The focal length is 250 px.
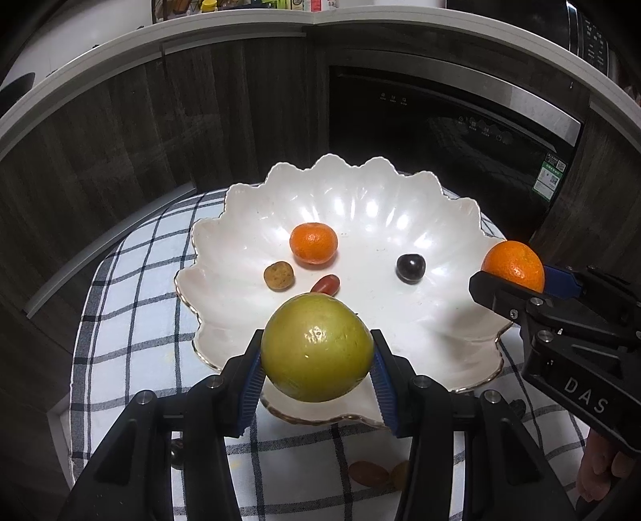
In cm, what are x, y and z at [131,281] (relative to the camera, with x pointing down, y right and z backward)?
(1.0, -23.1, -24.2)

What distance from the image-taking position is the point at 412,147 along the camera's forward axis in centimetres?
48.2

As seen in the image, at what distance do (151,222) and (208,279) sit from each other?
0.748 ft

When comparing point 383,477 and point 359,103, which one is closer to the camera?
point 383,477

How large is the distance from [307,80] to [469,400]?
0.721 metres

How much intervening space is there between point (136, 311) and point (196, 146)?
409mm

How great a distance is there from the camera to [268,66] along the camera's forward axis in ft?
1.382

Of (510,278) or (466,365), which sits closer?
(510,278)

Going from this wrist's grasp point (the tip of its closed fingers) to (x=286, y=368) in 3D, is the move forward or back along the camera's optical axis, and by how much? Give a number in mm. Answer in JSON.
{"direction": "back", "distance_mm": 46}

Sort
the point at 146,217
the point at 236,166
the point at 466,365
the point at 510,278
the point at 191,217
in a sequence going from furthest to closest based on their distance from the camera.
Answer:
the point at 236,166 > the point at 146,217 > the point at 191,217 > the point at 466,365 > the point at 510,278

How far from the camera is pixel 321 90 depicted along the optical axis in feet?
1.781

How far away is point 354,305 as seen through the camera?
0.219 meters

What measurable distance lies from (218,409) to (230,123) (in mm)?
586

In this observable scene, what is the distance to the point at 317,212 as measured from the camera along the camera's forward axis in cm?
28.4

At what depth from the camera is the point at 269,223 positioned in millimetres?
263

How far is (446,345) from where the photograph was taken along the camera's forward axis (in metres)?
0.179

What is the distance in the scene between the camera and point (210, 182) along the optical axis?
0.534 m

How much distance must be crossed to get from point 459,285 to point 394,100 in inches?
17.78

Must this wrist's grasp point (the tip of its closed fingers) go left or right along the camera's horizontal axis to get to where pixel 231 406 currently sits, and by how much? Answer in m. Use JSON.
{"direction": "left", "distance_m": 0.027}

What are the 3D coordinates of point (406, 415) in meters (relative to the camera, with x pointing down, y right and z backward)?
(0.043, 0.027, -0.062)

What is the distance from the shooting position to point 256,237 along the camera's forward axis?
0.253 metres

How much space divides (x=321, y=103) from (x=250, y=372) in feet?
2.344

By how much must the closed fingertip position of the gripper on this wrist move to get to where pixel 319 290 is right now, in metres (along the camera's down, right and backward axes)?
(-0.020, 0.002, -0.083)

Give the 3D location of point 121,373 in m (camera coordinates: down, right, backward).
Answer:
(0.098, -0.191, -0.169)

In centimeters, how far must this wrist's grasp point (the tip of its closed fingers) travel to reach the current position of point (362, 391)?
6.7

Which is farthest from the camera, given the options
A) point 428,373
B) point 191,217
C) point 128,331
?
point 191,217

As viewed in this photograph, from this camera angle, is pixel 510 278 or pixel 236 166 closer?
pixel 510 278
